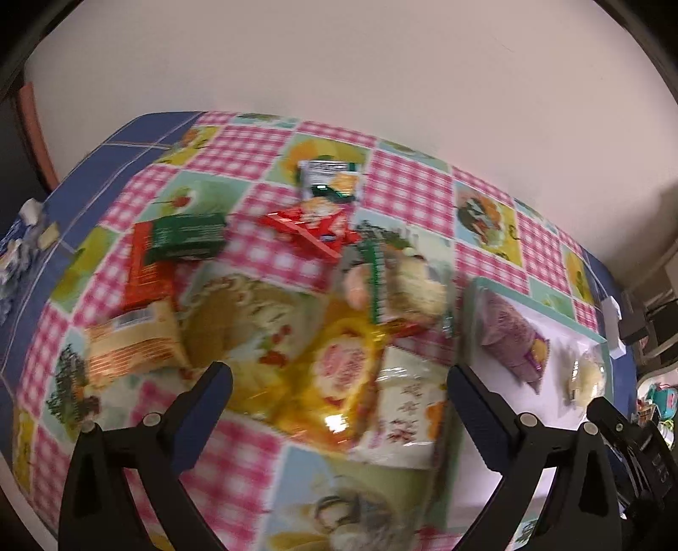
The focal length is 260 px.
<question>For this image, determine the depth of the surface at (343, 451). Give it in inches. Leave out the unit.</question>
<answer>6.4</answer>
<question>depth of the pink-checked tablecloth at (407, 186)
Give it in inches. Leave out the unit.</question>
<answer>12.3</answer>
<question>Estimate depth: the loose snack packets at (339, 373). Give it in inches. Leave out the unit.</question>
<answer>6.0</answer>
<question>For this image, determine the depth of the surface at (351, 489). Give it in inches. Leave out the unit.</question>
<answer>5.8</answer>
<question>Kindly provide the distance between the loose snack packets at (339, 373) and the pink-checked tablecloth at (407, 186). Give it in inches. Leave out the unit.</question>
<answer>10.3</answer>
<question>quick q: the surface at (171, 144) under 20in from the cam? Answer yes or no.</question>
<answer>yes</answer>
